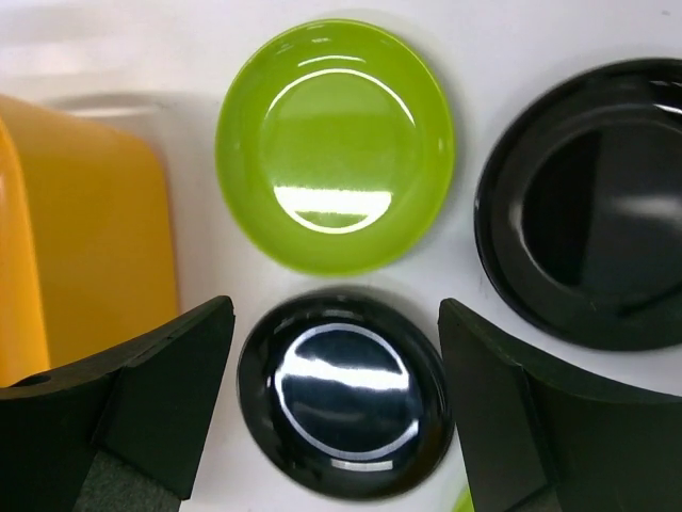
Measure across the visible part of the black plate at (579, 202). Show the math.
Real span ≈ 14.1 cm
Edge pixels: (578, 77), (578, 344)
Span in the image = 344 − 77 = 267 px
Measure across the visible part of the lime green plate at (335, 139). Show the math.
Real span ≈ 14.9 cm
Edge pixels: (216, 147), (453, 147)
Span in the image = 453 − 216 = 237 px
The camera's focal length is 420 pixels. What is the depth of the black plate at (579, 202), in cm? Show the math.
Distance from the camera = focal length × real span / span in the image = 420 × 14.1 / 267 = 22.2 cm
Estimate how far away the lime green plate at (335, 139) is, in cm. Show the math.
Distance from the camera = focal length × real span / span in the image = 420 × 14.9 / 237 = 26.4 cm
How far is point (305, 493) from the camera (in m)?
0.31
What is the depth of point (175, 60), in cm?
28.5
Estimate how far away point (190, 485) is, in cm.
11.2
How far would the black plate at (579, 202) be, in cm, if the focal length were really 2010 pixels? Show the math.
Distance from the camera = focal length × real span / span in the image = 2010 × 14.1 / 267 = 106.1 cm
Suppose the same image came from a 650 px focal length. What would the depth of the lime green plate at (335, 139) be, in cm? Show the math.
Distance from the camera = focal length × real span / span in the image = 650 × 14.9 / 237 = 40.9 cm
